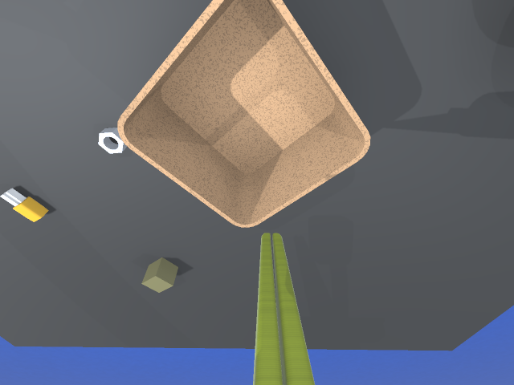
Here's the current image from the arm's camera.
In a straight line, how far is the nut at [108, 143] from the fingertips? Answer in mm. ~178 mm
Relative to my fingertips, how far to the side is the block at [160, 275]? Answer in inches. 5.0 in left
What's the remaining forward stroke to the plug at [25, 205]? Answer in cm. ~10.6 cm
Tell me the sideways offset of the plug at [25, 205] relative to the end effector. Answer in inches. 9.5 in left
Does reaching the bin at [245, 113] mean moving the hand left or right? left
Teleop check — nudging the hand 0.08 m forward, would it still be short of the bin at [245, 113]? yes
